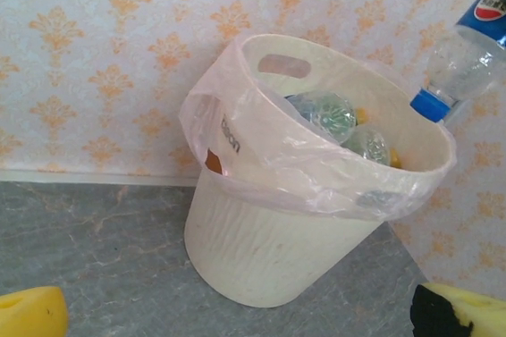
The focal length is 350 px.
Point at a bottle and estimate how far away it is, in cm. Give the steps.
Pixel: (479, 54)
Edges: (440, 39), (490, 84)
Size in the image = sqrt((490 - 440)^2 + (84 - 39)^2) = 67 px
Actual size ≈ 5.3 cm
Distance = focal length * actual size / size in the image = 350 * 5.3 / 67 = 27.7 cm
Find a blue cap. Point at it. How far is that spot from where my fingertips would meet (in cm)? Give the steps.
Where the fingertips would meet: pixel (236, 303), depth ≈ 9.4 cm
Blue cap: pixel (427, 105), depth ≈ 29.6 cm
Forward = object depth - fingertip depth = 29.6 - 9.4 = 20.2 cm
Right of the fingertips ≈ 16.5 cm
Down from the fingertips ≈ -9.3 cm
Distance = sqrt(forward^2 + right^2 + down^2) = sqrt(20.2^2 + 16.5^2 + (-9.3)^2) = 27.7 cm
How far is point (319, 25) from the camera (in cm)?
52.5
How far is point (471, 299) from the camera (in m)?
0.08
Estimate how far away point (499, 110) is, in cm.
63.3
